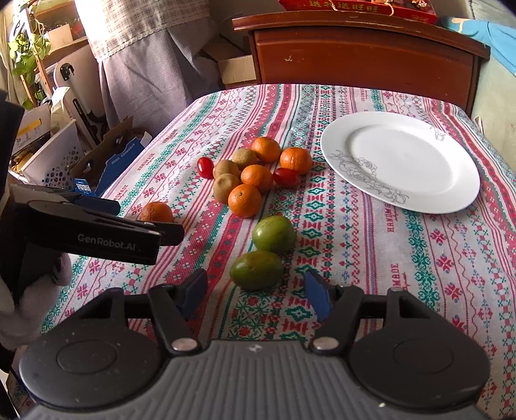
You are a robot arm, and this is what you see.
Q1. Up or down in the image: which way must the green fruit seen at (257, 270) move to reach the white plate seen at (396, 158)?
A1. Up.

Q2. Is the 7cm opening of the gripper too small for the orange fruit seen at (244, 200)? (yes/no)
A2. No.

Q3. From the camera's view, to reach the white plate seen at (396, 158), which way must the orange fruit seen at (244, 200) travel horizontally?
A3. Right.

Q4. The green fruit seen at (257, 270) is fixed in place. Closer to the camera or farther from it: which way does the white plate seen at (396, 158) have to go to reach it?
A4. Closer.

